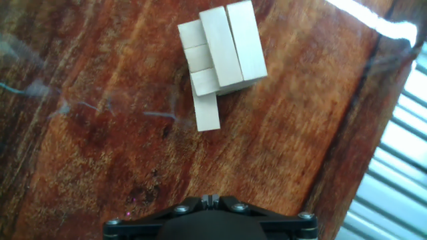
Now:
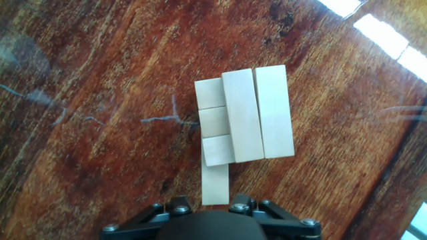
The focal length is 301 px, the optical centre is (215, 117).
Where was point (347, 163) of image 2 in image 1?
[319, 95]
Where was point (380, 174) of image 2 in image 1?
[349, 100]
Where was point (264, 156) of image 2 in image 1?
[243, 78]
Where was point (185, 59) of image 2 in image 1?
[168, 19]
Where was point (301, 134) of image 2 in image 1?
[277, 74]
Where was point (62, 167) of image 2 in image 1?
[73, 125]
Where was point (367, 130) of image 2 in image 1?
[334, 63]
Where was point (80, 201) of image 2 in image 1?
[93, 153]
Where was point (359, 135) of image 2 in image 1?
[327, 69]
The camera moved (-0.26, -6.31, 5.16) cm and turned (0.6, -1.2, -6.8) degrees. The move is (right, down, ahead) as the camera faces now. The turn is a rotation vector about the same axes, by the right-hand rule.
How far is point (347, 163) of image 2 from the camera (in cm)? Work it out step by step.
Same point in image 1: (319, 95)
Lens distortion: small
Corrected for the turn = (319, 95) rotated by (-0.6, 1.2, 6.8) degrees = (328, 111)
Disparity in y = 111 - 163 = -52 px
Pixels from centre = 111 - 117 = -6 px
Depth = (focal length * move down - pixels from centre * move ahead) / disparity = (301 * (-6.31) - (-6) * 5.16) / (-52) = (-1899.31 - (-30.96)) / (-52) = -1868.35 / (-52) = 35.9 cm
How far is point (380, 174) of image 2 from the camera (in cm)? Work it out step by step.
Same point in image 1: (349, 100)
Lens distortion: small
Corrected for the turn = (349, 100) rotated by (-0.6, 1.2, 6.8) degrees = (357, 120)
Disparity in y = 120 - 174 = -54 px
Pixels from centre = 120 - 117 = 3 px
Depth = (focal length * move down - pixels from centre * move ahead) / disparity = (301 * (-6.31) - 3 * 5.16) / (-54) = (-1899.31 - 15.48) / (-54) = -1914.79 / (-54) = 35.5 cm
